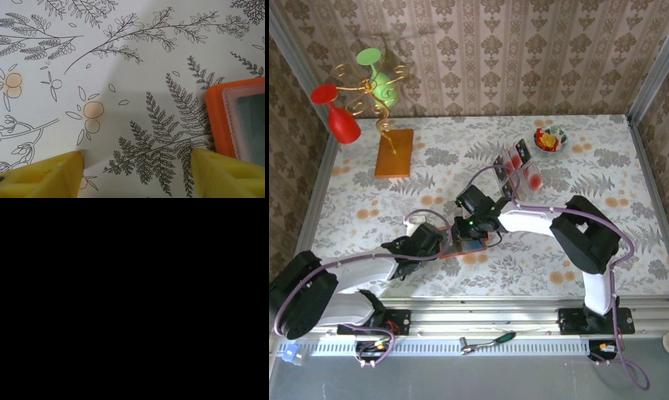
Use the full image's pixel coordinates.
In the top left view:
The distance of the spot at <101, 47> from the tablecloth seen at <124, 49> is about 16 millimetres.
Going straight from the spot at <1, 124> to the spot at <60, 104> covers 39 millimetres.
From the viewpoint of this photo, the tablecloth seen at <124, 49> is 110 millimetres away.
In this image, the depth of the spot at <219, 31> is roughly 111 millimetres.
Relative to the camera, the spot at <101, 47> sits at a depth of 110 millimetres.
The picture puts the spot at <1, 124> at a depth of 101 millimetres.
